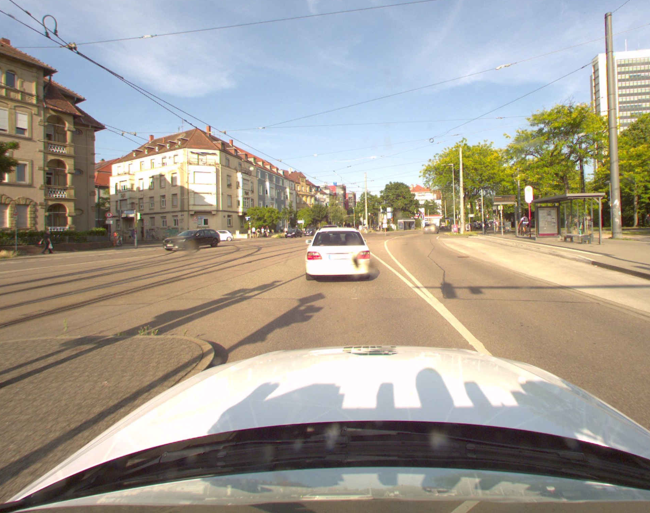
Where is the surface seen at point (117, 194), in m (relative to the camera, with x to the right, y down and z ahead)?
(-36.26, -11.16, 62.32)

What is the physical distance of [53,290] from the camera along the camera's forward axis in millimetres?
9571

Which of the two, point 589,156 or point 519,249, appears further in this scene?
point 589,156

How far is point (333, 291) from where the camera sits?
7823 mm

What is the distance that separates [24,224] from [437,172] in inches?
1747

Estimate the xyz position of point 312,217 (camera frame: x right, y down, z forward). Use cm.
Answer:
(-265, -959, 8018)

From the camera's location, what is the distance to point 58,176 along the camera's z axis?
33633 millimetres

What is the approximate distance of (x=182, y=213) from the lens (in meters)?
53.5

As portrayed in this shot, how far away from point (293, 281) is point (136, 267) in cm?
886

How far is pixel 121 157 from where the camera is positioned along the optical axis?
6590cm

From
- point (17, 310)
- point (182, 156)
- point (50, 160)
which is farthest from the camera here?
point (182, 156)

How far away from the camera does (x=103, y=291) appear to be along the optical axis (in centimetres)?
901

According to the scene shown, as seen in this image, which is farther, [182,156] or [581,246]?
[182,156]

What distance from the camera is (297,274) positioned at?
10694 mm

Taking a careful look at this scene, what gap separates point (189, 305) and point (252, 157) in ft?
219

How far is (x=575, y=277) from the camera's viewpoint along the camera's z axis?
7864mm

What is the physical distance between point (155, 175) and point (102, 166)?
2448 cm

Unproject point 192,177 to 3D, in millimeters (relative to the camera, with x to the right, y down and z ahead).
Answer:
(-20111, -12285, 52743)

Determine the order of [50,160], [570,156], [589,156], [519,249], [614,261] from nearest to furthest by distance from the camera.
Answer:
[614,261], [519,249], [589,156], [570,156], [50,160]

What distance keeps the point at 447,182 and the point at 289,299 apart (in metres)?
48.7

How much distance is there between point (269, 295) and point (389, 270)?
4.66 metres

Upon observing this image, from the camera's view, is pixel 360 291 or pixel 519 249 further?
pixel 519 249

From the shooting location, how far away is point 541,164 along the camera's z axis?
24.3 m
